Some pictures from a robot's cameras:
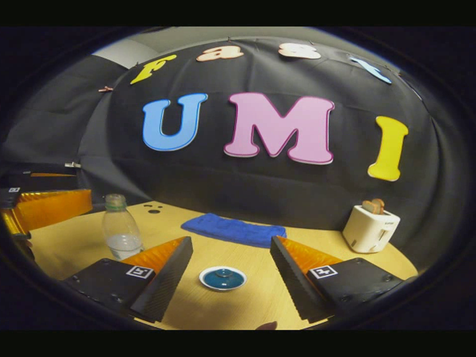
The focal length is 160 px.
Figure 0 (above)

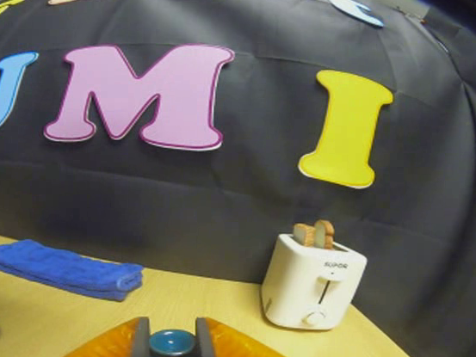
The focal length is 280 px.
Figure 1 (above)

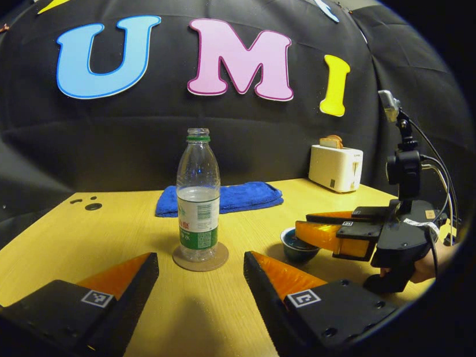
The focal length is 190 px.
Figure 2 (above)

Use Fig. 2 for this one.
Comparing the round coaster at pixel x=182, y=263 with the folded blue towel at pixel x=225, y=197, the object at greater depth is the folded blue towel.
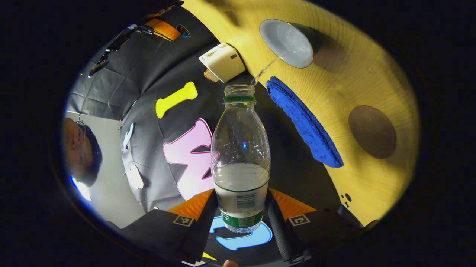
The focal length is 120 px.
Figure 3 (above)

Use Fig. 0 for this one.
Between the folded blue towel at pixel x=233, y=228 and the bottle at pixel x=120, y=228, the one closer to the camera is the bottle.
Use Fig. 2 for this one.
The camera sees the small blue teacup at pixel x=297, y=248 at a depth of 241 mm.
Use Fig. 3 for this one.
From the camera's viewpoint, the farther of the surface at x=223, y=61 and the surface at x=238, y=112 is the surface at x=223, y=61.
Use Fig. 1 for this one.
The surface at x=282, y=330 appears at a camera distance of 347 mm.
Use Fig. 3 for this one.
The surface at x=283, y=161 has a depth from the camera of 382 mm.
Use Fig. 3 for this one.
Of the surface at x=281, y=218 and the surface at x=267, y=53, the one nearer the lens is the surface at x=281, y=218.
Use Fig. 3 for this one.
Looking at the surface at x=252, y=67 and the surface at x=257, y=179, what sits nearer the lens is the surface at x=257, y=179.
